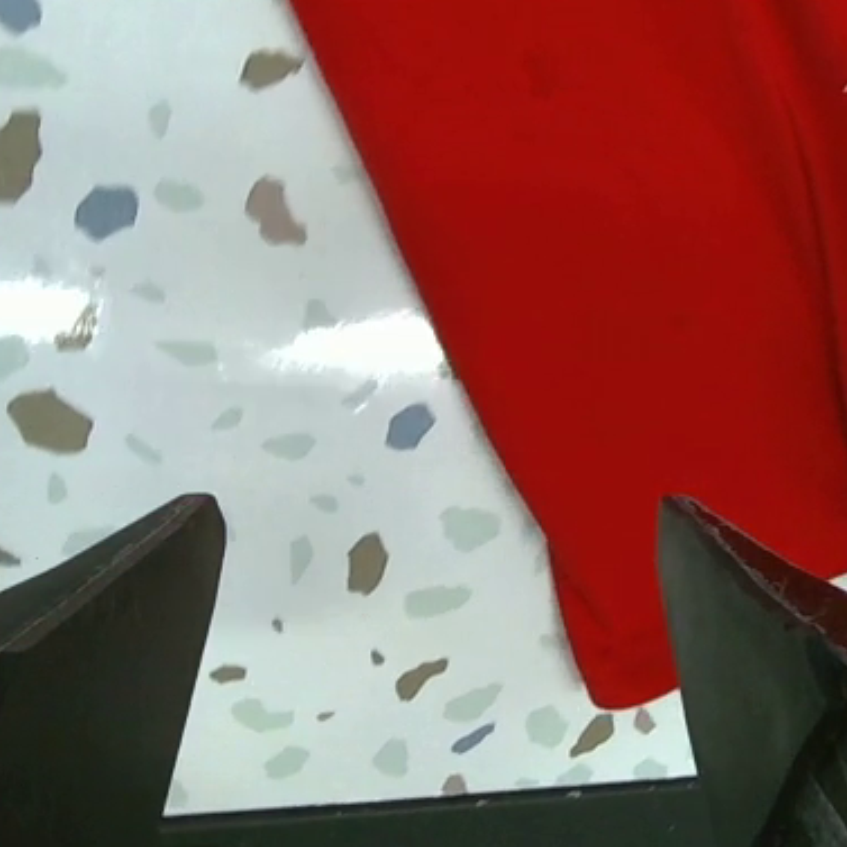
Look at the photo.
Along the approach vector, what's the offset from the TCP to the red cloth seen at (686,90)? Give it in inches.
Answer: About 5.5 inches.
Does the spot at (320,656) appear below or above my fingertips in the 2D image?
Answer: The spot at (320,656) appears below the fingertips in the 2D image.
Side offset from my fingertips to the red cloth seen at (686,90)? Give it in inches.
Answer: About 2.6 inches to the right, I think.
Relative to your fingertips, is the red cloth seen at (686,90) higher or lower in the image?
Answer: In the image, the red cloth seen at (686,90) appears higher than the fingertips.
